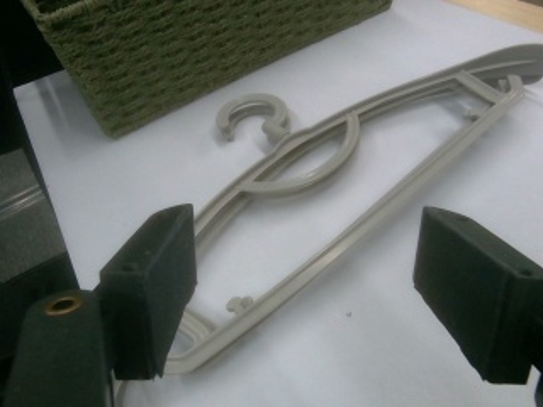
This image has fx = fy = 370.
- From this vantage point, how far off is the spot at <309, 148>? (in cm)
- Looks like 31.6 cm.
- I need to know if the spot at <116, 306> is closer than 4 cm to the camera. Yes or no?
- no
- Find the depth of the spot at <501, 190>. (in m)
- Around 0.269 m.
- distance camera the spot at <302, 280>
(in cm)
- 22.2 cm from the camera.
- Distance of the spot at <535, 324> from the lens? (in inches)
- Its depth is about 2.7 in.
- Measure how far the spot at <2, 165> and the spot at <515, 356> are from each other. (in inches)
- Roughly 66.2 in in a straight line.
